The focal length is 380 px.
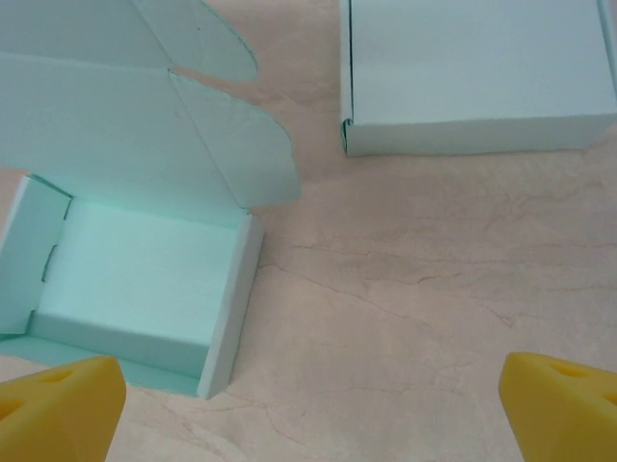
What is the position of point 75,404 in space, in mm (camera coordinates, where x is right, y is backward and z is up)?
(-47, -77, -35)

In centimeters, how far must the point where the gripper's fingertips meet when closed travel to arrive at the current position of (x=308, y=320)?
14.3

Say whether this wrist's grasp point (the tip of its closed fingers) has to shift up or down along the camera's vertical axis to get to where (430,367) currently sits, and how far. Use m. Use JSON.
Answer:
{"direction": "down", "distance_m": 0.044}

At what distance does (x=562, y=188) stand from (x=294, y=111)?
18.1cm

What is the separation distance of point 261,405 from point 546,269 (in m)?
0.19

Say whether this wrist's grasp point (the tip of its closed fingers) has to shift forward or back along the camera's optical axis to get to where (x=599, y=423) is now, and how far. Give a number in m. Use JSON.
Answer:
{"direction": "back", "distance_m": 0.029}

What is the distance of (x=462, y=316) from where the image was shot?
224mm

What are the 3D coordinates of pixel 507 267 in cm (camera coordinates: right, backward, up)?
(12.3, -22.7, -2.1)

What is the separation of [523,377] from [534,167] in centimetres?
19.8

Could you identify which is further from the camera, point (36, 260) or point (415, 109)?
point (36, 260)

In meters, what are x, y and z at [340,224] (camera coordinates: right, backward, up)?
(0.024, -0.246, 0.005)

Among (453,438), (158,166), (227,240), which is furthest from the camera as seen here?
(227,240)

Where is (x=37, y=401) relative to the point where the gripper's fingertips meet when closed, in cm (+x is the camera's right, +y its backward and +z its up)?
(-5.0, 2.4, 0.4)

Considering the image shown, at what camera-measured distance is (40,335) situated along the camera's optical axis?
25.2 cm

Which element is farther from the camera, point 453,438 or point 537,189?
point 537,189

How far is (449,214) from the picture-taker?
239mm

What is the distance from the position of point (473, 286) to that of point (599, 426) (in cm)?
17.2

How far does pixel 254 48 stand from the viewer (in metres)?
0.29

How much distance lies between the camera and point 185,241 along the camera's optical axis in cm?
25.5

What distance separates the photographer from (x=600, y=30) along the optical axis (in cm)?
21.1

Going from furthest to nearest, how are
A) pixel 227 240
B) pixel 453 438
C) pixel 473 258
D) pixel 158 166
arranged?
pixel 227 240 > pixel 473 258 > pixel 453 438 > pixel 158 166

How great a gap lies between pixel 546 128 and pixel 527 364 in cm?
18.2

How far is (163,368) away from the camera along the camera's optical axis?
23.7 cm

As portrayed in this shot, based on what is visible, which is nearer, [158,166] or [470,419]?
[158,166]

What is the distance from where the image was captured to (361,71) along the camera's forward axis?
0.22 metres

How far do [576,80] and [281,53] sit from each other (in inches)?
7.49

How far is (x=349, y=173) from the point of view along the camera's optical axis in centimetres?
25.3
